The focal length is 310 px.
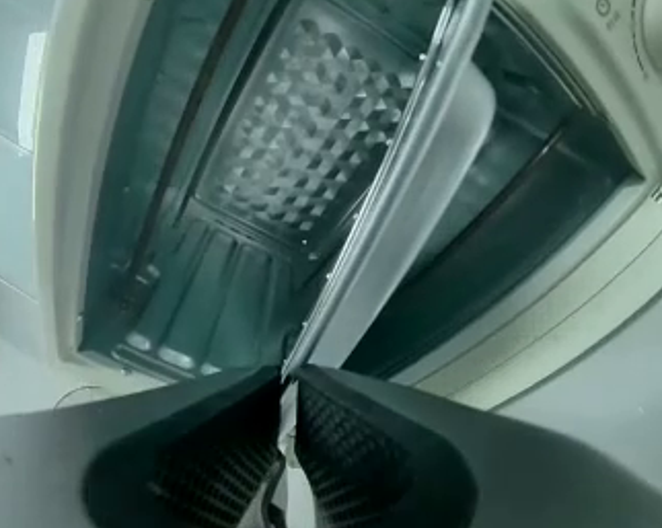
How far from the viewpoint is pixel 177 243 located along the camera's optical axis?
33.2cm

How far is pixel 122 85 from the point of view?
0.276 ft

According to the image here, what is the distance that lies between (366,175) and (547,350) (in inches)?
10.98

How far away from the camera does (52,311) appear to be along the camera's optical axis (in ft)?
0.51

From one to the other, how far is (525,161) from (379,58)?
18.7cm

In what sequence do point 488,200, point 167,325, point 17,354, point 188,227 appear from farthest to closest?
point 17,354 > point 188,227 > point 167,325 > point 488,200

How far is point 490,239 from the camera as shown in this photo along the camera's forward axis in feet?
0.63

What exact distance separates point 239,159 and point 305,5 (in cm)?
18.6

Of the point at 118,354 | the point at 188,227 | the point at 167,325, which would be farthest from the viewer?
the point at 188,227

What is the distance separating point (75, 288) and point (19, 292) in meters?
2.19

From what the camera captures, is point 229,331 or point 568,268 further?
point 229,331

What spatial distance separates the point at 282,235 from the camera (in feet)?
1.40

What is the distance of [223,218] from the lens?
1.294 ft

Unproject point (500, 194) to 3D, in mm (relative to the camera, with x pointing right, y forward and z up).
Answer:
(108, 183, 41)

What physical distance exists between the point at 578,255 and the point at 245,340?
0.940ft

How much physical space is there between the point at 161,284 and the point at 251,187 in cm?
16.3

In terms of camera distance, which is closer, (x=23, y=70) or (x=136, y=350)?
(x=136, y=350)

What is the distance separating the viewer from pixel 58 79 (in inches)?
2.68

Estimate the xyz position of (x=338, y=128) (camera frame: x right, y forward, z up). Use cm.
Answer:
(1.0, 32.5, 15.1)

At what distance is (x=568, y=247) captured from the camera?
0.14 m

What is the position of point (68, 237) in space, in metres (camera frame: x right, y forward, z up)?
(-0.127, 0.120, 0.009)

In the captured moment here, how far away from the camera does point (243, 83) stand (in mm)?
272

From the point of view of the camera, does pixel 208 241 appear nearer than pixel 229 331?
No
